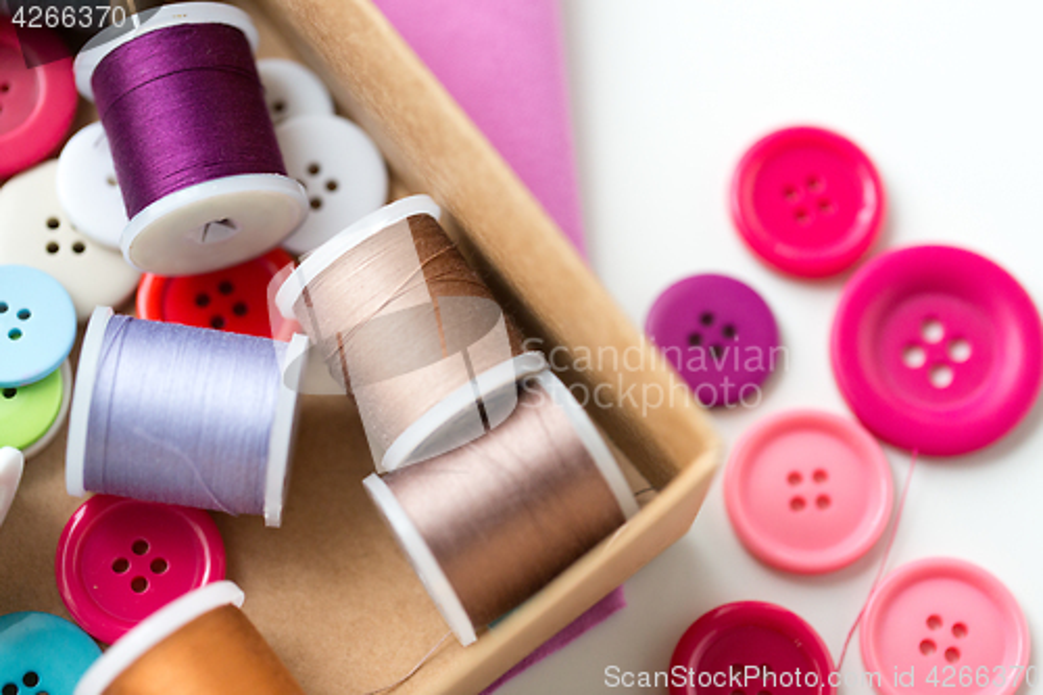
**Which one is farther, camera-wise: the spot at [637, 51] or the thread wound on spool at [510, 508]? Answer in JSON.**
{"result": "spot at [637, 51]"}

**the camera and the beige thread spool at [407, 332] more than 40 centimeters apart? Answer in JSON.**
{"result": false}

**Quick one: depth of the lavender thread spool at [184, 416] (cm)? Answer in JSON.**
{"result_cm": 18.4}

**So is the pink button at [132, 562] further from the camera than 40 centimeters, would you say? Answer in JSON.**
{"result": false}

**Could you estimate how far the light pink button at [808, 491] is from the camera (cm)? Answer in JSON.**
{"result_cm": 20.4}

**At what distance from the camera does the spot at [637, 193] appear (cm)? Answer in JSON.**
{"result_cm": 21.1}

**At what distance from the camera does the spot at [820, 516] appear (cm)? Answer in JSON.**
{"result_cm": 20.2}

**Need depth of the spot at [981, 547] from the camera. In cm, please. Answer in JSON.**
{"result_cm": 20.3}

